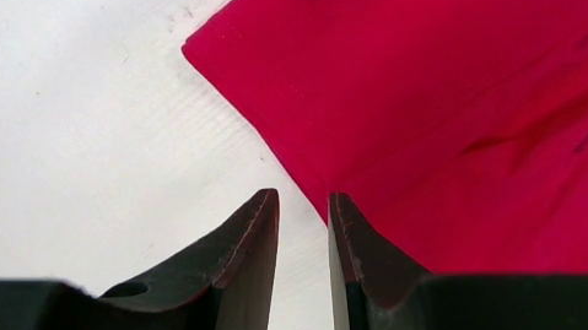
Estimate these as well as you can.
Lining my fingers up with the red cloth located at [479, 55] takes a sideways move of 0.077 meters to the right.
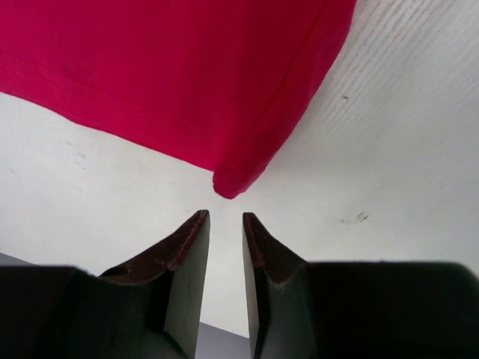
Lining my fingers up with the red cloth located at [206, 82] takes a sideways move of 0.009 meters to the left.
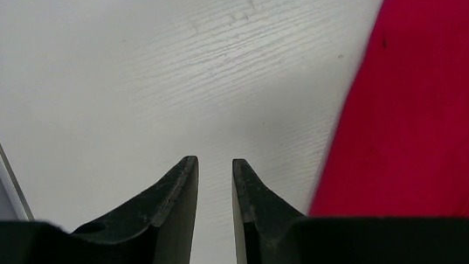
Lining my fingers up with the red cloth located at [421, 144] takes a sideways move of 0.148 meters to the right.
